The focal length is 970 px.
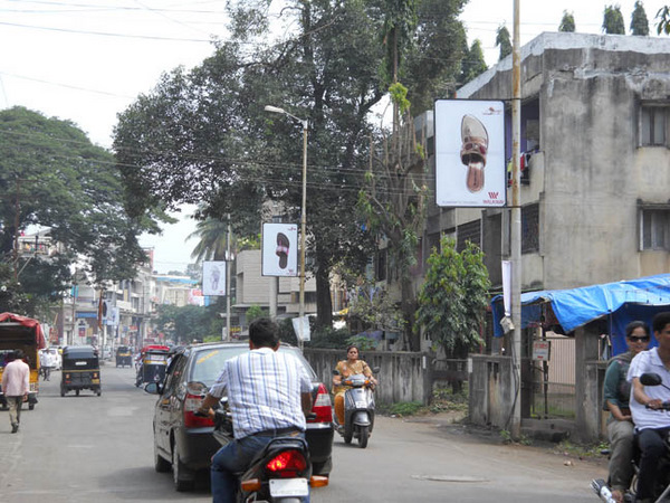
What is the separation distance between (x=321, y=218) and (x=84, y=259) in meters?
27.1

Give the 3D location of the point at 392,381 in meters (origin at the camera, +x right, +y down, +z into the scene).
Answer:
(1.71, 3.87, 28.86)

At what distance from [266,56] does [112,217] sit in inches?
913

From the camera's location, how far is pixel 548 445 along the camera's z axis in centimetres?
1827

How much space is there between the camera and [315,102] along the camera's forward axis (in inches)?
1618

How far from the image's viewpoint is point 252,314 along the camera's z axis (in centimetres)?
6869

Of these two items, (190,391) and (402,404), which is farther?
(402,404)

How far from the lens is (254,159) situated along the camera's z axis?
127 feet

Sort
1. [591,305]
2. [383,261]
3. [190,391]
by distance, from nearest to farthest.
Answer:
[190,391]
[591,305]
[383,261]

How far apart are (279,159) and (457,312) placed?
14.0 metres

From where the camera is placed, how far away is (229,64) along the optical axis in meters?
40.8

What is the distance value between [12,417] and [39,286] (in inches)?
1672

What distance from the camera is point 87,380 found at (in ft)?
124

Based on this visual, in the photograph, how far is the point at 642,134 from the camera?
28.6m

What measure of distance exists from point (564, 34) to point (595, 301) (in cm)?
1258

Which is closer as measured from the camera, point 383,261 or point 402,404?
point 402,404

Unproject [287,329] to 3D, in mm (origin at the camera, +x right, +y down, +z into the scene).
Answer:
(-2323, 3799, 47500)

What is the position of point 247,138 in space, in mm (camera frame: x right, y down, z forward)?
(-3540, -4577, 39188)

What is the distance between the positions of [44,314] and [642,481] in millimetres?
76045

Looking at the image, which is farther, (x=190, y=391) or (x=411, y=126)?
(x=411, y=126)

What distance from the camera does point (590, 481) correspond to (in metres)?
13.2

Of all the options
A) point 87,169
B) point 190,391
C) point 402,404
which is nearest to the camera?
point 190,391

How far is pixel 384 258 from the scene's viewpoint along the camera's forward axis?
150 ft
